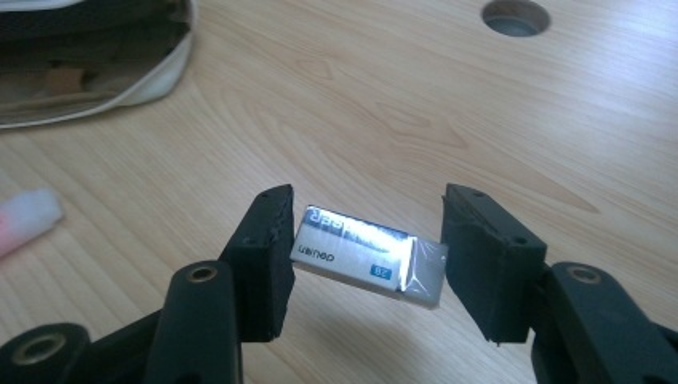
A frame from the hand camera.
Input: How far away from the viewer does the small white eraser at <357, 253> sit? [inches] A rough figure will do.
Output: 3 in
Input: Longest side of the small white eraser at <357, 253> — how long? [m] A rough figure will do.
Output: 0.04 m
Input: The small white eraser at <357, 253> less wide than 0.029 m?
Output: yes
